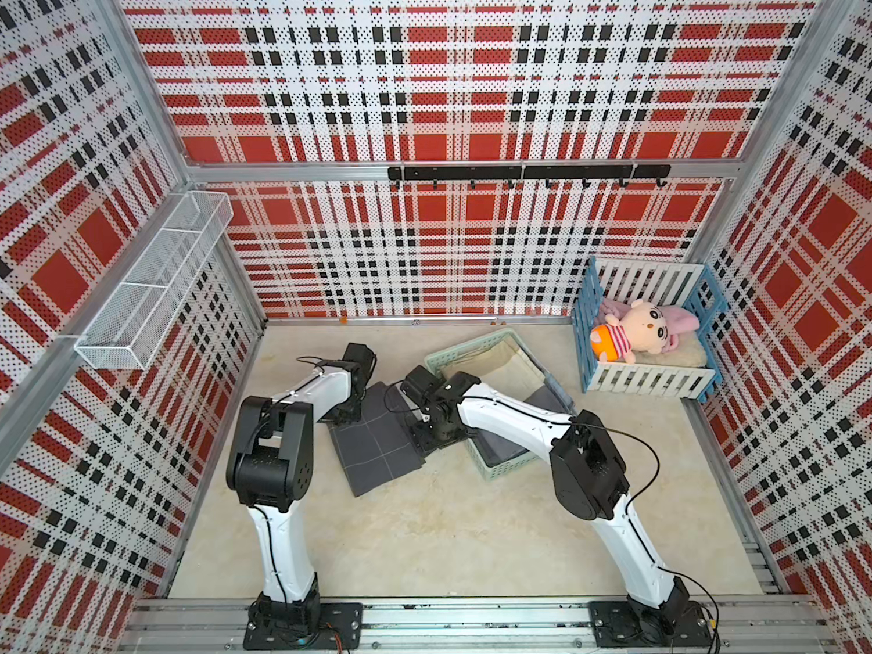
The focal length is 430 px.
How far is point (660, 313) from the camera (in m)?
0.991
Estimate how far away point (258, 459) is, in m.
0.543
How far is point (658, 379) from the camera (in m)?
1.023
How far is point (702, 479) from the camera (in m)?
0.930
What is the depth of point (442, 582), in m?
0.800
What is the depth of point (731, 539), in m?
0.857
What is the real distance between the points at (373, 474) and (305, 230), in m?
0.615
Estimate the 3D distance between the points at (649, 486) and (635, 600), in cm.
22.5
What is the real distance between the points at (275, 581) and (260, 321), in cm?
82.1
